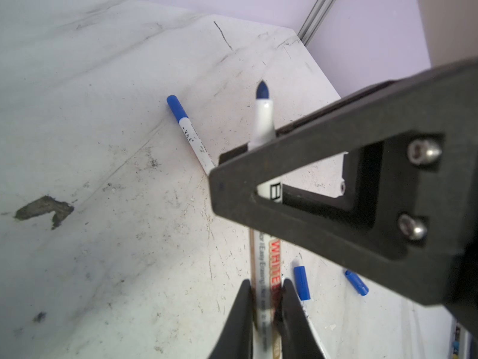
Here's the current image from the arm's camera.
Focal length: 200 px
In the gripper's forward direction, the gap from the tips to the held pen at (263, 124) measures 0.009 m.
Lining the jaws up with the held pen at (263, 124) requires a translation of 0.001 m to the left and 0.071 m up.
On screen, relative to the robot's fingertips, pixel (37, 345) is lower.
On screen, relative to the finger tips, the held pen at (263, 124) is higher.
